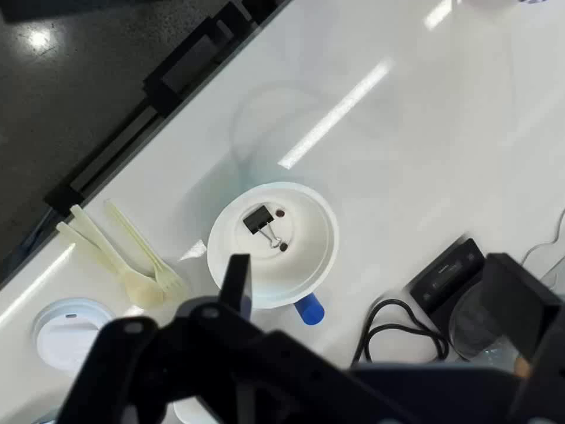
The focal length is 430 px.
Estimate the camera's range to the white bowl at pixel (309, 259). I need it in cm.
Roughly 53.7 centimetres.
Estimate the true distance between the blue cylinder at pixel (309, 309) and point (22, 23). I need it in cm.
Roughly 110.3 centimetres.
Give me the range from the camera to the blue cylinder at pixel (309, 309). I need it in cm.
Roughly 52.1 centimetres.
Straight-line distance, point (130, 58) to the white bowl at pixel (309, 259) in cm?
Roughly 95.1 centimetres.
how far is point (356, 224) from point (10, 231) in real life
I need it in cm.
Roughly 114.0 centimetres.
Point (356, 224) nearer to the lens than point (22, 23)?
Yes.
